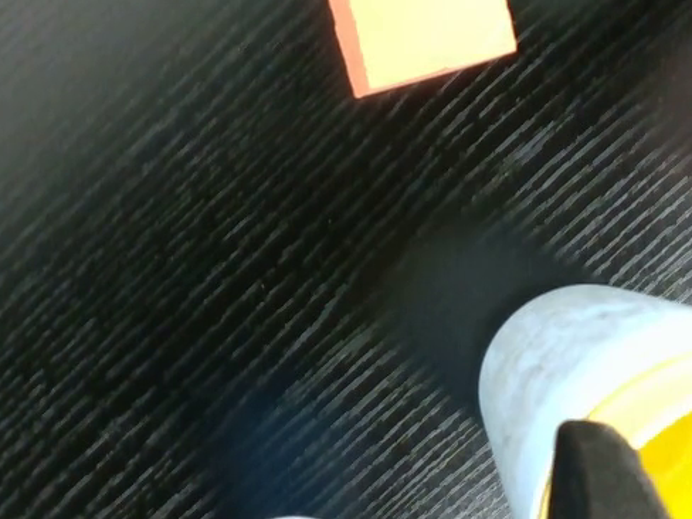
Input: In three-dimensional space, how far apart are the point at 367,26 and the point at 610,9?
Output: My estimate is 91 millimeters.
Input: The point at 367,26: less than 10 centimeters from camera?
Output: no
